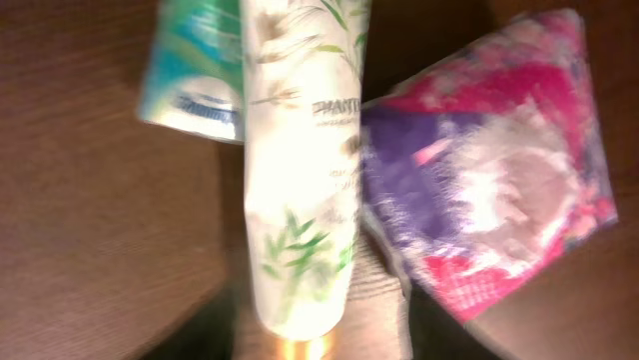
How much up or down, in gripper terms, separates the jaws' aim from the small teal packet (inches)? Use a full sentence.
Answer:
Relative to where the jaws point in the wrist view, the small teal packet is 1.7 inches up.
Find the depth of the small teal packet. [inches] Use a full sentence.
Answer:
The depth of the small teal packet is 6.0 inches.
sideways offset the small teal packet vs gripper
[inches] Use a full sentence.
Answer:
The off-center distance of the small teal packet from the gripper centerline is 2.3 inches to the left.
